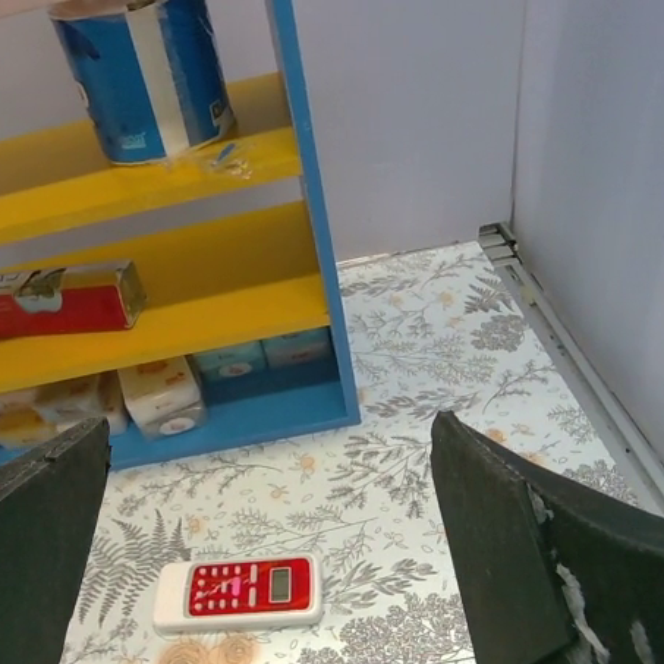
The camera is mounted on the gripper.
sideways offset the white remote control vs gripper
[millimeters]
28 to the left
